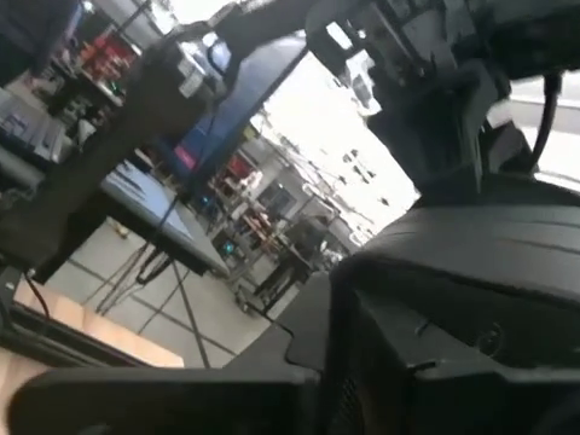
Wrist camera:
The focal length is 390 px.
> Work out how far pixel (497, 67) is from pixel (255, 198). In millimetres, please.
4762mm
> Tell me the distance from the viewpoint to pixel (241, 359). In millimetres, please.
61mm
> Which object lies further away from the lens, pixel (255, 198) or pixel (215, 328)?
Pixel (255, 198)
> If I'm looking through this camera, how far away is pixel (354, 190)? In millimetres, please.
5042mm
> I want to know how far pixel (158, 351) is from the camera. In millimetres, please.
779mm
